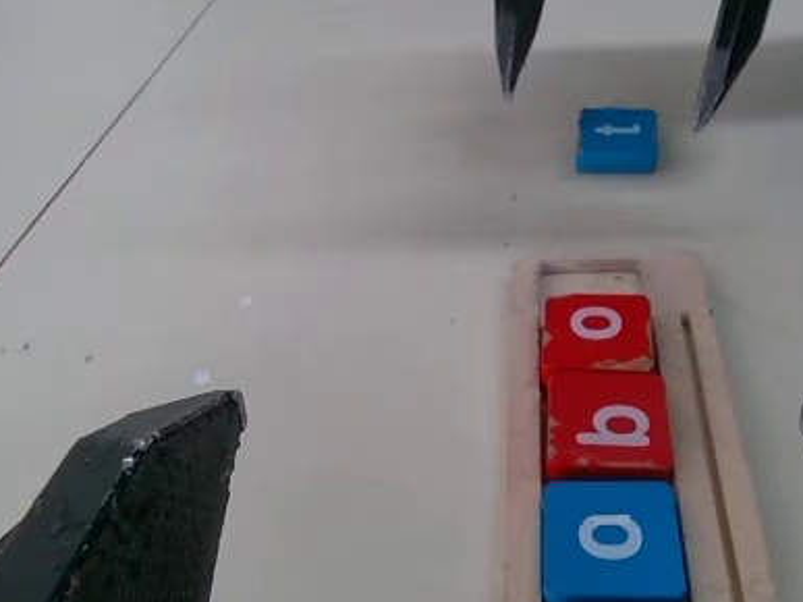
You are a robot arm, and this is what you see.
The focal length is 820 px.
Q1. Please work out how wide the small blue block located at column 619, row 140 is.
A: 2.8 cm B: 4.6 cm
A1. A: 2.8 cm

